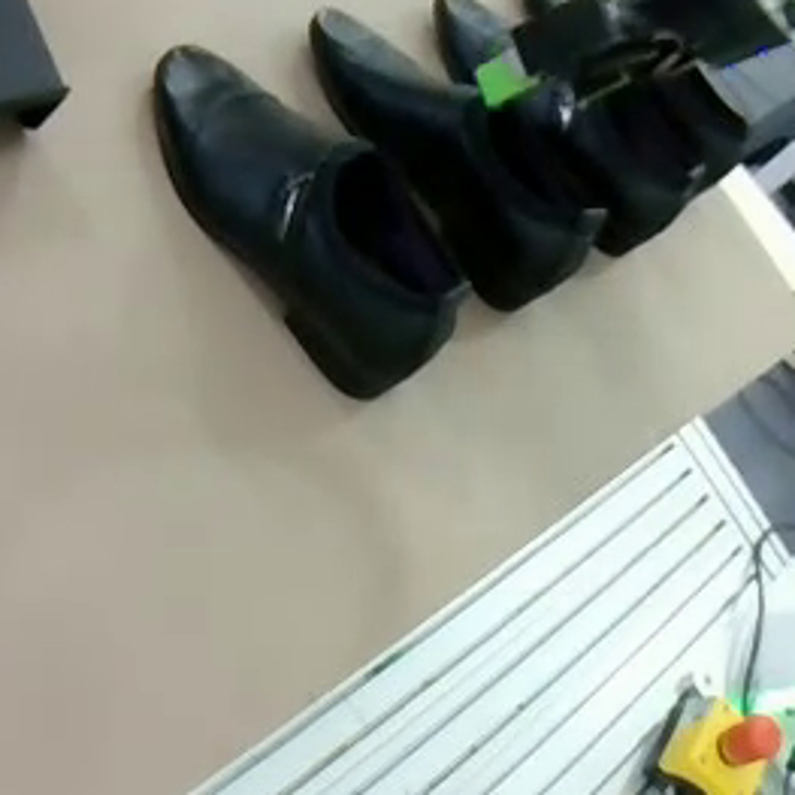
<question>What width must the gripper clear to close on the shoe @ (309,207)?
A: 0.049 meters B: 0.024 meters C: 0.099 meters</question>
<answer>C</answer>
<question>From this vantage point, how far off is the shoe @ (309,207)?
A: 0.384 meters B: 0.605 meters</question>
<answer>B</answer>
